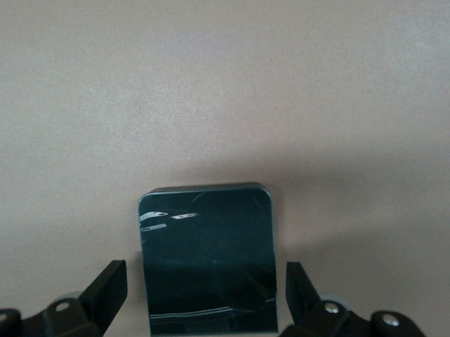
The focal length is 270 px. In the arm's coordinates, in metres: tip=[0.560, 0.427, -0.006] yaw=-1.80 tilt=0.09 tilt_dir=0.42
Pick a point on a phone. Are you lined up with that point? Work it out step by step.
Phone: pixel (207, 256)
Going straight down, the gripper lands at: (208, 268)
Error right in the picture ≈ 0.001 m
Error up in the picture ≈ 0.013 m
Picture right, in the arm's axes = (cos(yaw), sin(yaw)) = (cos(-1.80), sin(-1.80)) = (-0.227, -0.974)
Picture up, in the arm's axes = (-sin(yaw), cos(yaw)) = (0.974, -0.227)
Move = error right × picture right + error up × picture up = 0.001 × (-0.227, -0.974) + 0.013 × (0.974, -0.227) = (0.012, -0.004) m
Target = tip + move = (0.560, 0.427) + (0.012, -0.004) = (0.572, 0.423) m
Distance to move = √(0.012² + (-0.004)²) = 0.013 m
Lined up (within 0.02 m)? 0.013 < 0.02, so yes
